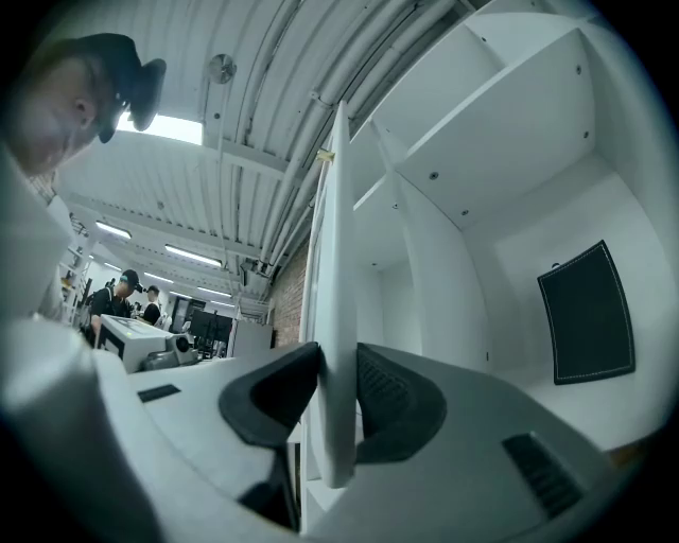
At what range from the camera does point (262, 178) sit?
5.109ft

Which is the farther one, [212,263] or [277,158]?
[212,263]

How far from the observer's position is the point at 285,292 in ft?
6.887

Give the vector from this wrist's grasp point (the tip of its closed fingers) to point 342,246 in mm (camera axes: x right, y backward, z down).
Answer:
(10, -8, -68)

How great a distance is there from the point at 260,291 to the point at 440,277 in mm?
4718

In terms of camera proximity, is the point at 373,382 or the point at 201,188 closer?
the point at 373,382

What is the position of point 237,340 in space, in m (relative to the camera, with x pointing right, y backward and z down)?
(-1.299, -1.748, 0.949)

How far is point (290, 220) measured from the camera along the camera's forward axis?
1.603m

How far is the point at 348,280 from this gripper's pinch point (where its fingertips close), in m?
0.046

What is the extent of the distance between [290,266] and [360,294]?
197.6 cm

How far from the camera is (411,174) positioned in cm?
21.2

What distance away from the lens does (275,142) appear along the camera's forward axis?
1208 mm

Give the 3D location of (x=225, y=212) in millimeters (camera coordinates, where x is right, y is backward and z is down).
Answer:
(-1648, -1989, -796)

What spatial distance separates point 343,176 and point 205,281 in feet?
20.074

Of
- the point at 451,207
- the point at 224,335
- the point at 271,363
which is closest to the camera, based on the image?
the point at 271,363

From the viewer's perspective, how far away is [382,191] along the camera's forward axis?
244 millimetres

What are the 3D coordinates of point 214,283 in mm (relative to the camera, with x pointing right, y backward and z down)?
(-3982, -4404, 536)

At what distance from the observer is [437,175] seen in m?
0.206

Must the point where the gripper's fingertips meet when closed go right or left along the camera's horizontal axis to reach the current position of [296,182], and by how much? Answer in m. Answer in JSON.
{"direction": "left", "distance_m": 0.389}

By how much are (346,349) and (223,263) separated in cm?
364.8

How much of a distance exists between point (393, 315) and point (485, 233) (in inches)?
12.12

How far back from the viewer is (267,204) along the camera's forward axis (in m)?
1.904

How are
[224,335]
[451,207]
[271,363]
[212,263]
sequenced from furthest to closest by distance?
[224,335] > [212,263] > [451,207] > [271,363]

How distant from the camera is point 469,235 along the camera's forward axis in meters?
0.297

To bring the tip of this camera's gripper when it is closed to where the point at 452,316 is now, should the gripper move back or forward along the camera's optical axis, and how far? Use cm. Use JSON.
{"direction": "forward", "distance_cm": 5.0}

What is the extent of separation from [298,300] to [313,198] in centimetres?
96.6
